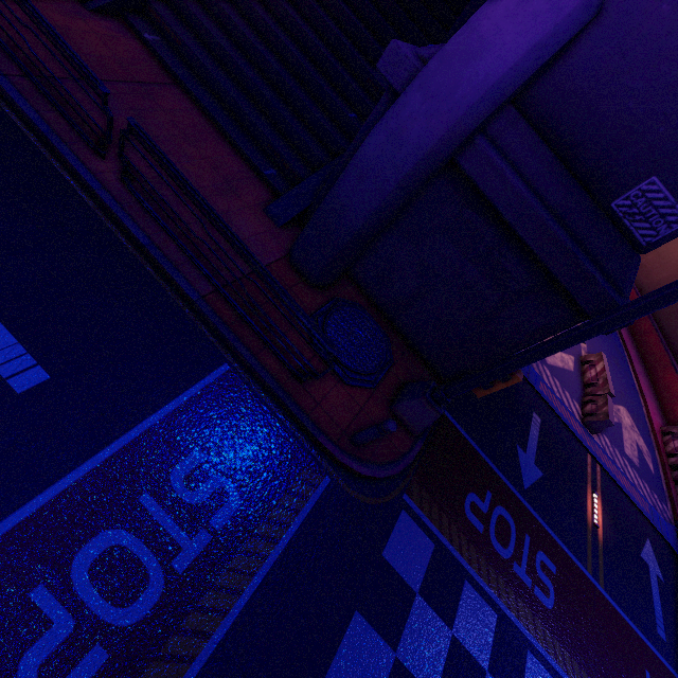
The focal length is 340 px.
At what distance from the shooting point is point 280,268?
7238mm

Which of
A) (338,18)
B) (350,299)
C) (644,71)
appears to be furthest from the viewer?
(338,18)

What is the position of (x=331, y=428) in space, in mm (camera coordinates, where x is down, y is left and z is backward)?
(1611, 143, -6102)

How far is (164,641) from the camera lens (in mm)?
3830

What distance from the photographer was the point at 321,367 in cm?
663

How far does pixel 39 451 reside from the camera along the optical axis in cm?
398

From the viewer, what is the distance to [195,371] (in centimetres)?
543

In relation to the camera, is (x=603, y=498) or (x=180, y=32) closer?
(x=180, y=32)

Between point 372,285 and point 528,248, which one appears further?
point 372,285

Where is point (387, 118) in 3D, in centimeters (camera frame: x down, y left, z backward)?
(-344, -75, -528)

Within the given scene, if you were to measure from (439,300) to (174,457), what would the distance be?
19.2 feet

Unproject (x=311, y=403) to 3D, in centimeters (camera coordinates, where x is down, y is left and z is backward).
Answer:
(116, 49, -613)

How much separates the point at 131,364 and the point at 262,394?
2017mm

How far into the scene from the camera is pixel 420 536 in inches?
249

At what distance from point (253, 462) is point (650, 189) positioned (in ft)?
24.4

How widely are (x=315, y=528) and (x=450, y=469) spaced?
3630 mm

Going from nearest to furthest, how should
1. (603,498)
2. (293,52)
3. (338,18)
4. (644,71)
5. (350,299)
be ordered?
(644,71)
(350,299)
(293,52)
(338,18)
(603,498)

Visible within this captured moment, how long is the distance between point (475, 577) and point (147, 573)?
5.84 m

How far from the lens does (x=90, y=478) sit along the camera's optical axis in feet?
13.5

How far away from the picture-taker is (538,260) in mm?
5891

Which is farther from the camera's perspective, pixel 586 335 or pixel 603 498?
pixel 603 498

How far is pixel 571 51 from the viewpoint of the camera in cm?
495

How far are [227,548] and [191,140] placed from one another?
8.03m
